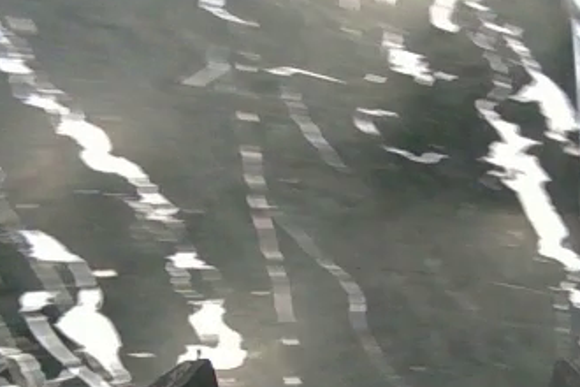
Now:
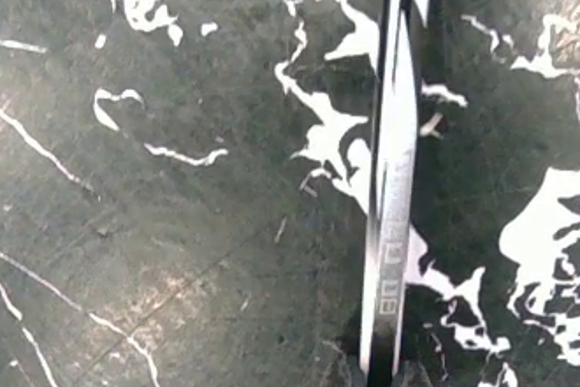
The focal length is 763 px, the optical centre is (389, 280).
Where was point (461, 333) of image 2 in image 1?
[576, 296]
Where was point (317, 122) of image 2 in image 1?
[499, 140]
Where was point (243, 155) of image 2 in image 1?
[447, 158]
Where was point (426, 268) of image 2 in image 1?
[561, 247]
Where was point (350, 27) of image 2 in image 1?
[533, 82]
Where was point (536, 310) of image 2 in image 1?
out of view
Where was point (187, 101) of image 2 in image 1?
[422, 120]
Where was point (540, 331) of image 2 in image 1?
out of view
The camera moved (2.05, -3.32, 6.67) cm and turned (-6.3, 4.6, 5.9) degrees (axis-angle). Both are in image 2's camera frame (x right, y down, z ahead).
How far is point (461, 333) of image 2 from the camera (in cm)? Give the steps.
In image 1: (576, 296)
Lens distortion: small
With the camera's turn undone = (576, 296) rotated by (6.3, -4.6, -5.9) degrees = (509, 196)
Shift in y = 196 - 333 = -137 px
Pixels from centre = 196 - 280 = -84 px
Depth = (focal length * move down - pixels from centre * move ahead) / shift = (763 * (-3.32) - (-84) * 6.67) / (-137) = (-2533.16 - (-560.28)) / (-137) = -1972.88 / (-137) = 14.4 cm
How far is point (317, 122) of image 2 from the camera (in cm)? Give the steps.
In image 1: (499, 140)
Lens distortion: small
With the camera's turn undone = (499, 140) rotated by (6.3, -4.6, -5.9) degrees = (420, 45)
Shift in x = 420 - 317 = 103 px
Pixels from centre = 420 - 389 = 31 px
Depth = (focal length * move right - pixels from centre * move ahead) / shift = (763 * 2.05 - 31 * 6.67) / 103 = (1564.15 - 206.77) / 103 = 1357.38 / 103 = 13.2 cm
